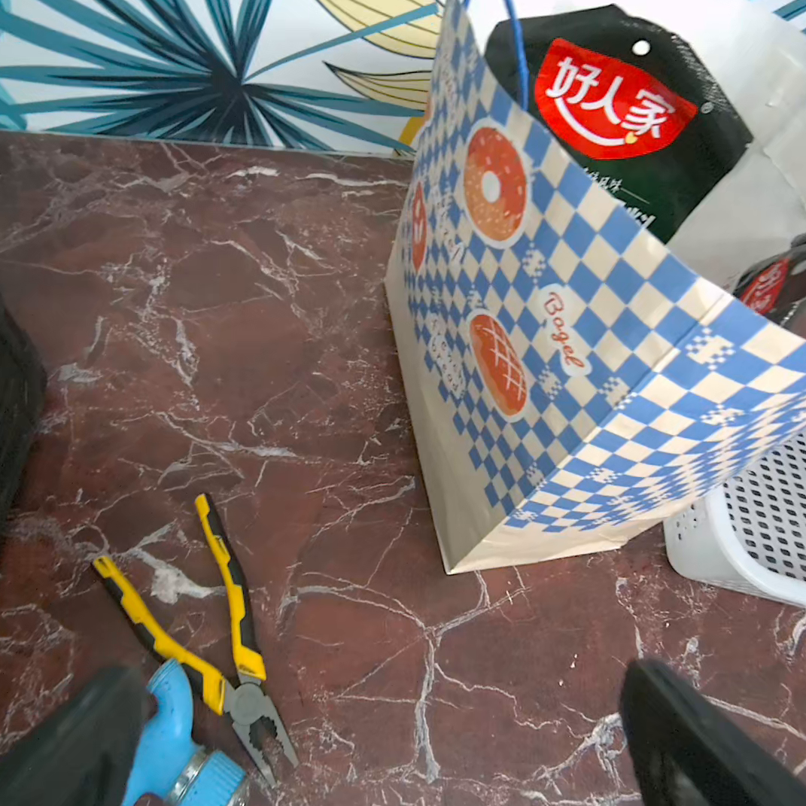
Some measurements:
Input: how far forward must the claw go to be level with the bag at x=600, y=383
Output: 11.7 cm
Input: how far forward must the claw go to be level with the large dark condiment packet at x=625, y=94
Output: 32.2 cm
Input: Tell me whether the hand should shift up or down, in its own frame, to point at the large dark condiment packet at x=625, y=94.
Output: up
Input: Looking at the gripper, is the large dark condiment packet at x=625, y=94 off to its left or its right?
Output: right
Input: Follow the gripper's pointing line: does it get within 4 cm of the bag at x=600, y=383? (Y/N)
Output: N
